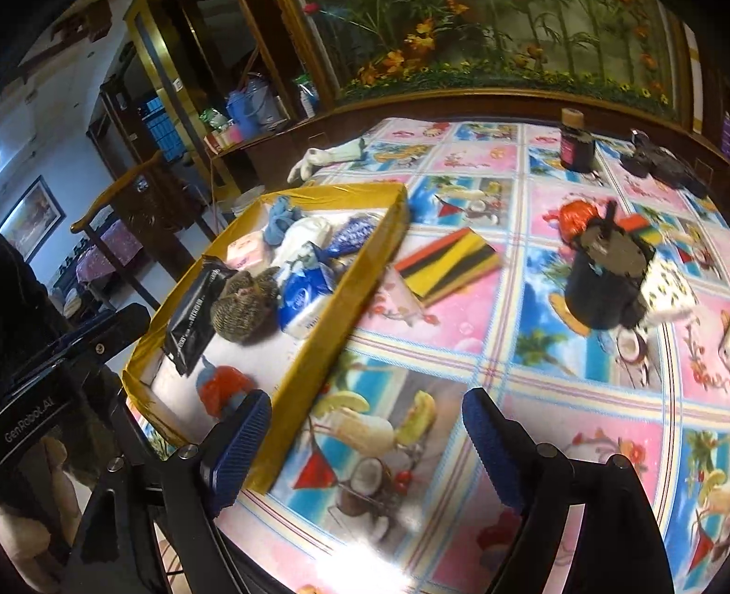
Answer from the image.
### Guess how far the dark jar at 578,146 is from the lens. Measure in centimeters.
~30.5 cm.

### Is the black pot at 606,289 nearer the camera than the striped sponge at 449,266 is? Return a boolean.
True

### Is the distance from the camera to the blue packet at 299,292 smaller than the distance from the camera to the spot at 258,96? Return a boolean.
True

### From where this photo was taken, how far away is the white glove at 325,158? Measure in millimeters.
~523 mm.

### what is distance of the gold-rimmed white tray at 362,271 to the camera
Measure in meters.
~0.258 m.

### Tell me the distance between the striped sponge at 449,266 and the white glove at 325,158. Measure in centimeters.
~38.7 cm.

